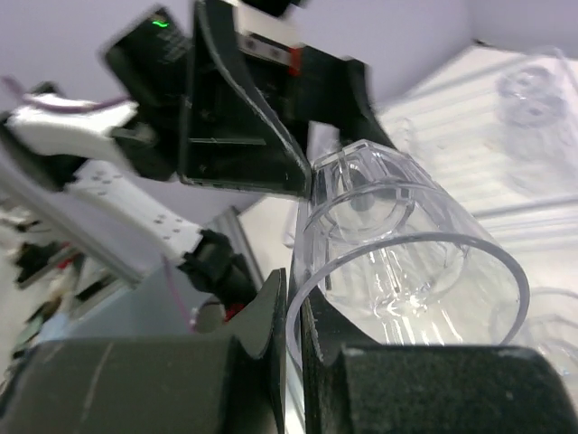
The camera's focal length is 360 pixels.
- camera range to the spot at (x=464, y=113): 67 cm
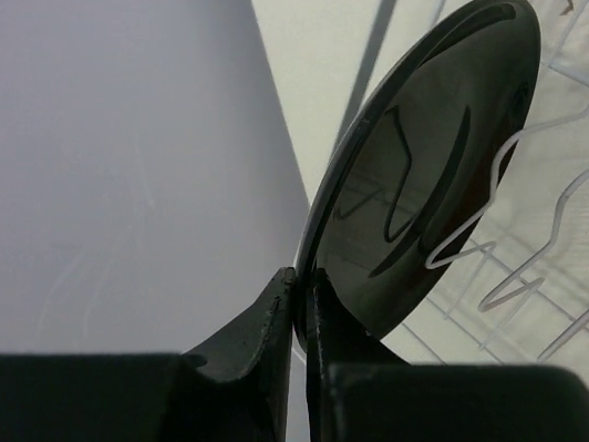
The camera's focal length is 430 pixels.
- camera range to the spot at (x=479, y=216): 22 cm
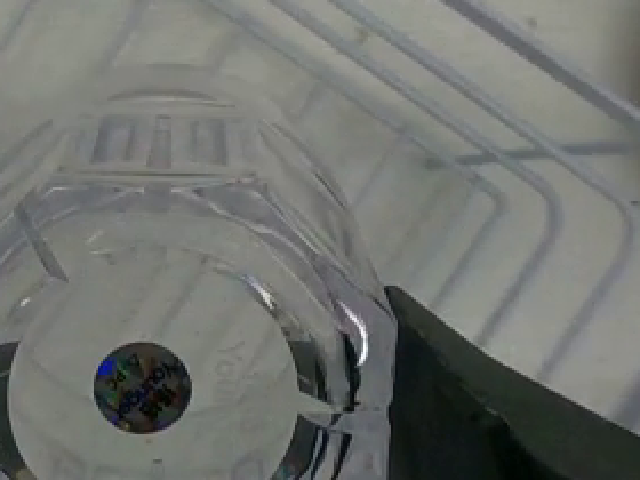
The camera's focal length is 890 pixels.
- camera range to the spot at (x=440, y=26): 31 cm
